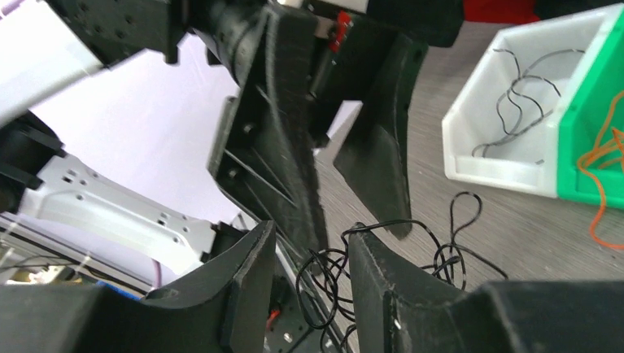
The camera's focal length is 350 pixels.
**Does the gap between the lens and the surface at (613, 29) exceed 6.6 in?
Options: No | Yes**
Yes

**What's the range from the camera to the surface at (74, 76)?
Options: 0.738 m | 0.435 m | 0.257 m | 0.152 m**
0.257 m

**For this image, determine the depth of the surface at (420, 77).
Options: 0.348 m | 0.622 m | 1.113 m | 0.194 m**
0.622 m

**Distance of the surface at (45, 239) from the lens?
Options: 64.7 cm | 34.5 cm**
64.7 cm

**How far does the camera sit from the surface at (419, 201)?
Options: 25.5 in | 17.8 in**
17.8 in

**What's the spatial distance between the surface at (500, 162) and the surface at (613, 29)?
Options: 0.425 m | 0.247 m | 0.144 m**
0.144 m

